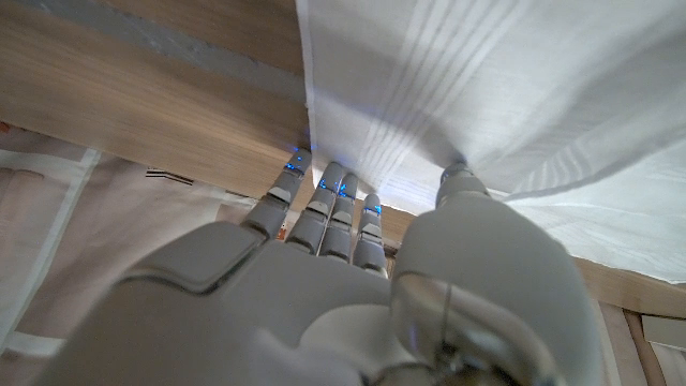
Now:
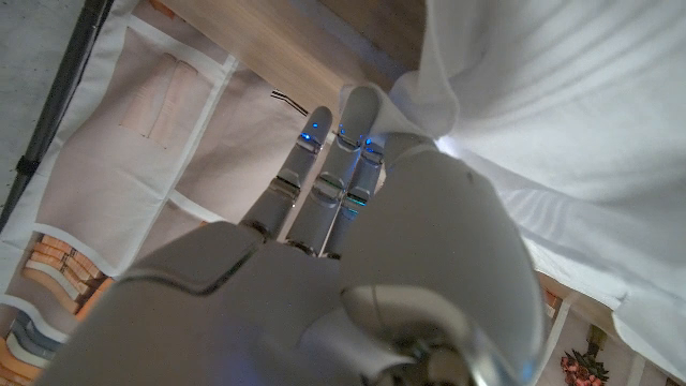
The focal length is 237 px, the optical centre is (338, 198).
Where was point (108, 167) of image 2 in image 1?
out of view
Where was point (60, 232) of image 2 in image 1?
out of view
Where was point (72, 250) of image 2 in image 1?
out of view
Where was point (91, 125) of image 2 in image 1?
out of view
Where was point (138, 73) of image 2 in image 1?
out of view
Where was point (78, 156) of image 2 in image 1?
out of view
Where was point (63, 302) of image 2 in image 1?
out of view
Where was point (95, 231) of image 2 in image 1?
out of view
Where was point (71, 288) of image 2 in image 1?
out of view
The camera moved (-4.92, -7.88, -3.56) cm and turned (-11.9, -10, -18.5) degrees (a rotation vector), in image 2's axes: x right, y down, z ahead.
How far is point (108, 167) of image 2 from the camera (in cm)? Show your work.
Match in image 1: out of view, so can't triangulate
Depth by eye ≈ 38.4 cm
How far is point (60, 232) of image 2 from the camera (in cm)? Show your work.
Match in image 1: out of view, so can't triangulate
Depth by eye ≈ 38.0 cm
